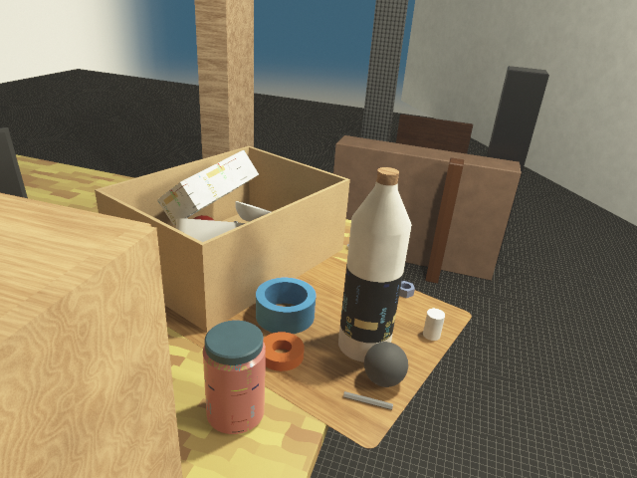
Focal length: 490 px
closer: the ball at (x=386, y=363) or the jar at (x=234, y=376) = The jar
closer: point (x=299, y=190) or point (x=352, y=195) = Point (x=299, y=190)
closer: point (x=189, y=266) or point (x=4, y=152) = Point (x=189, y=266)
